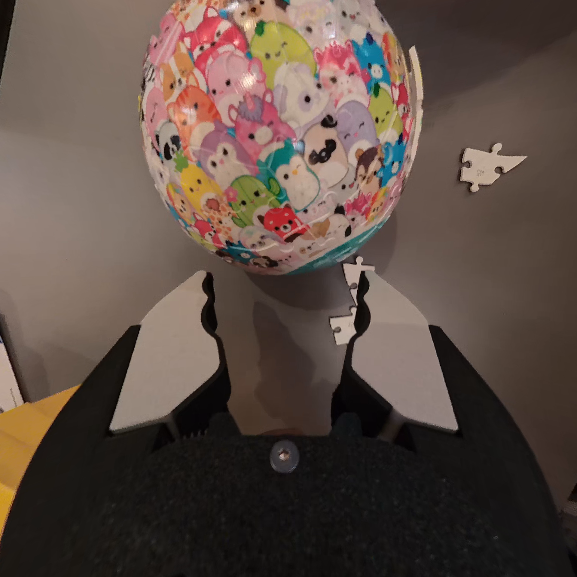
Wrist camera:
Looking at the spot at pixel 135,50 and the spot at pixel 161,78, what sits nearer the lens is the spot at pixel 161,78.
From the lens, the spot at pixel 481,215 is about 18.5 centimeters away.
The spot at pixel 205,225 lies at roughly 9.7 centimeters from the camera.
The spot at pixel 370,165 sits 8.3 centimeters from the camera.
